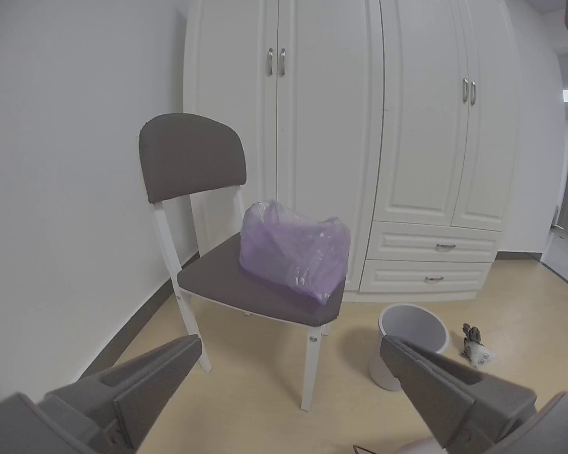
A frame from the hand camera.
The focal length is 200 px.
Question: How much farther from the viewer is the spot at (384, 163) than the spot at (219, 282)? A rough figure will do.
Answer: Close to 30 centimetres.

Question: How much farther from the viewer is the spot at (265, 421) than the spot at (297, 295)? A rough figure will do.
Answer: Close to 7 centimetres.

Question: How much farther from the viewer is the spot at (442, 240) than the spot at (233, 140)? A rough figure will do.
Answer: Close to 14 centimetres.

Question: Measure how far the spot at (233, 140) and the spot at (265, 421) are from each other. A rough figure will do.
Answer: Roughly 89 centimetres in a straight line.

